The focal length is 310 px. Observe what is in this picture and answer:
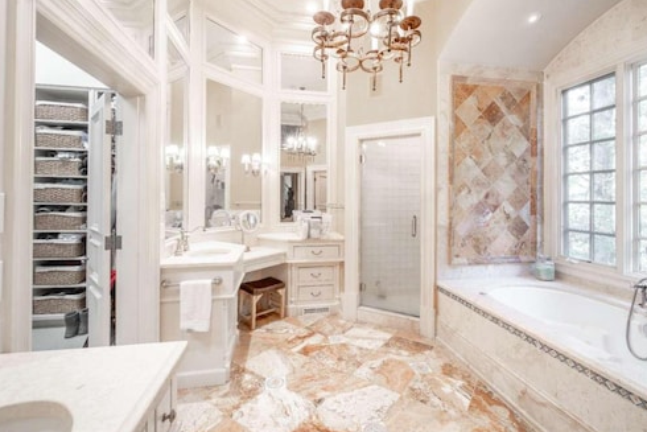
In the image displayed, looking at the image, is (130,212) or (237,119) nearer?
(130,212)

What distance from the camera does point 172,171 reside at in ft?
8.46

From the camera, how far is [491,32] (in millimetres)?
2479

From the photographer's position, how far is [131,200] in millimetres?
1941

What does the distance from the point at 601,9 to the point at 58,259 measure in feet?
16.9

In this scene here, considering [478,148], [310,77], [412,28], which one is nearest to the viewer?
[412,28]

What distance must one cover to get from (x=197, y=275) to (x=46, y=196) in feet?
6.44

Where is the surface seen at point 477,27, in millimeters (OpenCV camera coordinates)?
(1293, -1589, 2435)

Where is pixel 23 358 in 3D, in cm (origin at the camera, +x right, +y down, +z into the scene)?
(-86, 40, 95)

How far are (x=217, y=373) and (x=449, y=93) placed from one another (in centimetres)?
297

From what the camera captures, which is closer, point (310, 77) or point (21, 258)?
point (21, 258)

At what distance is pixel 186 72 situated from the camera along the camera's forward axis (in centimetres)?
274

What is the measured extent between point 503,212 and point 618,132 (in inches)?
41.4

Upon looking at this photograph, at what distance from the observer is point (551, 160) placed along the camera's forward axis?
285 centimetres

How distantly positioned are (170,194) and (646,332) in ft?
11.7

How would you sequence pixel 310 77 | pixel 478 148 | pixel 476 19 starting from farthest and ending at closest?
pixel 310 77 → pixel 478 148 → pixel 476 19

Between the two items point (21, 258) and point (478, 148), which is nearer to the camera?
point (21, 258)

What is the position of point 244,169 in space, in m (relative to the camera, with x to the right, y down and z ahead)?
(-0.85, -0.52, 3.40)

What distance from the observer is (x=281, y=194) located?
3.64 m

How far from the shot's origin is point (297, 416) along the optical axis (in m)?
1.93

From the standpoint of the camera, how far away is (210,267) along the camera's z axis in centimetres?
219

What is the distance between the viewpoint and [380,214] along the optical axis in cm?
326

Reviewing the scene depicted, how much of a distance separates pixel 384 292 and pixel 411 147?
1.54 metres
